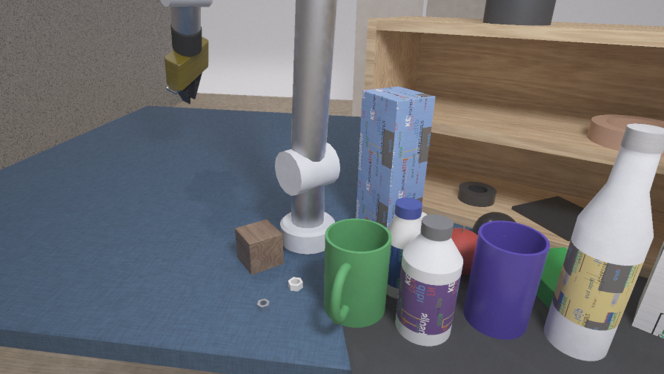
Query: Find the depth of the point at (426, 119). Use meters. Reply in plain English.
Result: The depth of the point at (426, 119) is 0.541 meters.
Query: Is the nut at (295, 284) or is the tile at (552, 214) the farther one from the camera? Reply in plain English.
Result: Out of the nut at (295, 284) and the tile at (552, 214), the one further from the camera is the tile.
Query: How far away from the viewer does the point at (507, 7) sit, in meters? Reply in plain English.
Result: The distance between the camera and the point at (507, 7) comes out to 0.533 meters.
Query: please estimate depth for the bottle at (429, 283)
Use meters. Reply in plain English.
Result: Seen from the camera, the bottle at (429, 283) lies at a depth of 0.393 meters.
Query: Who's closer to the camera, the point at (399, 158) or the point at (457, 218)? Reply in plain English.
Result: The nearer to the camera, of the point at (399, 158) and the point at (457, 218), is the point at (399, 158).
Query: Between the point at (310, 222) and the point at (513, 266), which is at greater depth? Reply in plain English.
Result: Of the point at (310, 222) and the point at (513, 266), the one sitting further away is the point at (310, 222).
